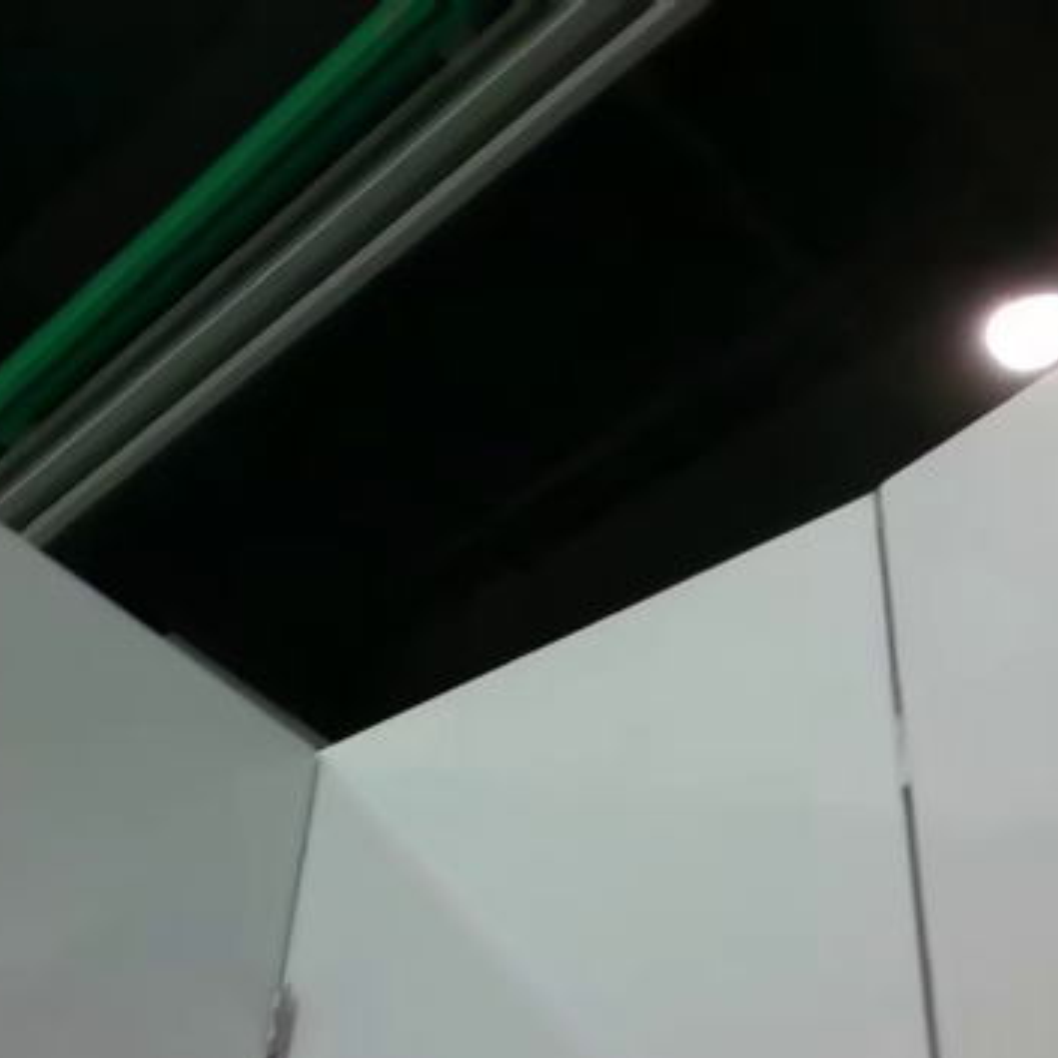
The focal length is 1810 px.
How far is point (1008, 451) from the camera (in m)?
0.89
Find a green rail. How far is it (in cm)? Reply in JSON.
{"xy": [376, 67], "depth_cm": 206.7}
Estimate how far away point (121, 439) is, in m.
2.42
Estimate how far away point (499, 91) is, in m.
1.97
